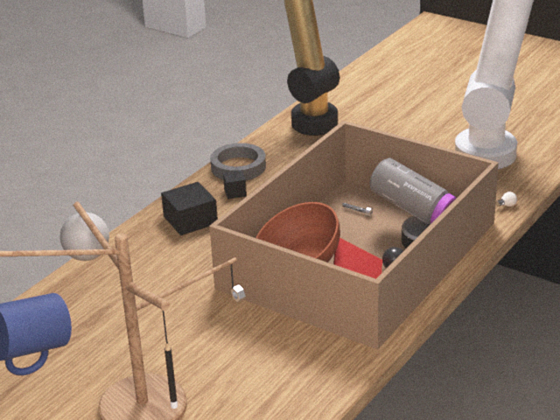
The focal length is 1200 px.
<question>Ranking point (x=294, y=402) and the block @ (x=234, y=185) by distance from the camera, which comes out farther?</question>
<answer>The block @ (x=234, y=185) lies farther out.</answer>
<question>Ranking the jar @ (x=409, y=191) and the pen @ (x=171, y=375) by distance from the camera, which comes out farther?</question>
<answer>The jar lies farther out.</answer>
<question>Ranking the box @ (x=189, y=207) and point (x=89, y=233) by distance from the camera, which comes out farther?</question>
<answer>The box @ (x=189, y=207) lies farther out.</answer>
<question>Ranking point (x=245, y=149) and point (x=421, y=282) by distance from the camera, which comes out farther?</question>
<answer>Point (x=245, y=149) lies farther out.</answer>
